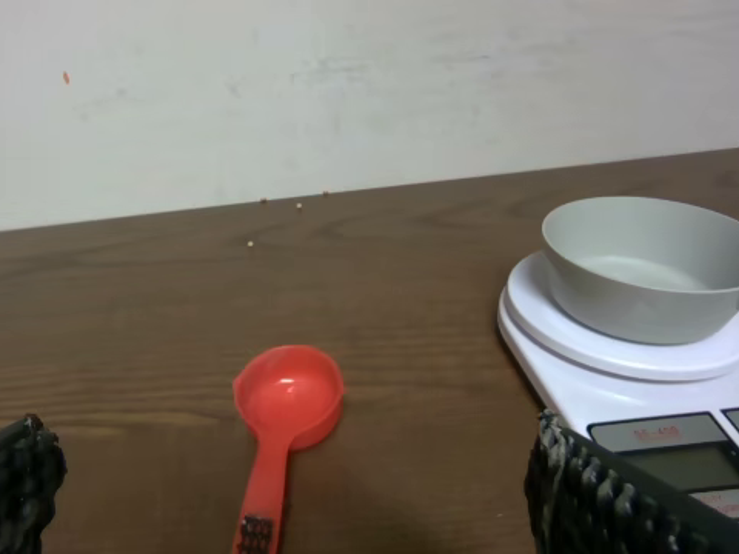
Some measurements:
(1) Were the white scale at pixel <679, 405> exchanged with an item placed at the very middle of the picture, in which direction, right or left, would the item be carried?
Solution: right
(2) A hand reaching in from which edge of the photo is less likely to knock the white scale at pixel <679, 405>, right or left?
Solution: left
